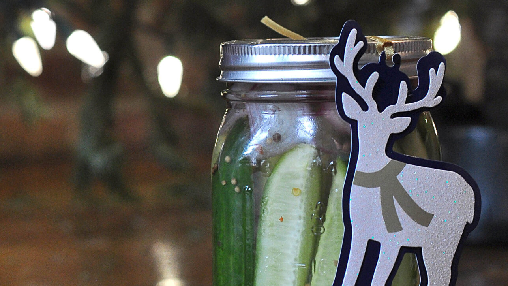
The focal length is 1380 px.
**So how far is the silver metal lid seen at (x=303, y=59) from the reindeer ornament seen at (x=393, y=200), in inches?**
It's about 2.6 inches.

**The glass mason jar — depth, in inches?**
Depth: 21.8 inches.

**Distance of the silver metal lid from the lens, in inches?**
21.9 inches or so.

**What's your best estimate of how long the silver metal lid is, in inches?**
3.4 inches or so.

